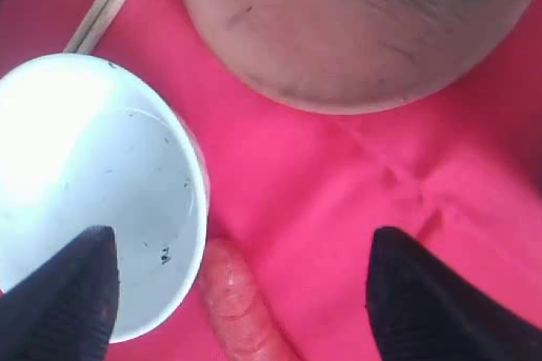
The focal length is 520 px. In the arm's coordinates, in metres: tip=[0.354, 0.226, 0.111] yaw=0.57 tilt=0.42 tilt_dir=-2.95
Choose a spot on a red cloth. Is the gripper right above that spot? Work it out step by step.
Red cloth: pixel (447, 168)
Spot straight below the gripper: (346, 145)
Offset right in the picture ≈ 0.042 m
Offset up in the picture ≈ -0.005 m
Picture right, in the arm's axes = (cos(yaw), sin(yaw)) = (cos(0.57), sin(0.57)) = (0.842, 0.540)
Picture up, in the arm's axes = (-sin(yaw), cos(yaw)) = (-0.540, 0.842)
Move = offset right * picture right + offset up * picture up = 0.042 * (0.842, 0.540) + (-0.005) * (-0.540, 0.842) = (0.038, 0.018) m
New position = tip + move = (0.354, 0.226) + (0.038, 0.018) = (0.392, 0.244) m
Length of the move = sqrt(0.038^2 + 0.018^2) = 0.042 m
Lined up (within 0.02 m)? 0.042 >= 0.02, so no
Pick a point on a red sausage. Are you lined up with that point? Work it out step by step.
Red sausage: pixel (258, 351)
Spot straight below the gripper: (346, 145)
Offset right in the picture ≈ -0.028 m
Offset up in the picture ≈ -0.091 m
Picture right, in the arm's axes = (cos(yaw), sin(yaw)) = (cos(0.57), sin(0.57)) = (0.842, 0.540)
Picture up, in the arm's axes = (-sin(yaw), cos(yaw)) = (-0.540, 0.842)
Move = offset right * picture right + offset up * picture up = -0.028 * (0.842, 0.540) + (-0.091) * (-0.540, 0.842) = (0.026, -0.092) m
New position = tip + move = (0.354, 0.226) + (0.026, -0.092) = (0.380, 0.134) m
Length of the move = sqrt(0.026^2 + (-0.092)^2) = 0.096 m
Lined up (within 0.02 m)? 0.096 >= 0.02, so no
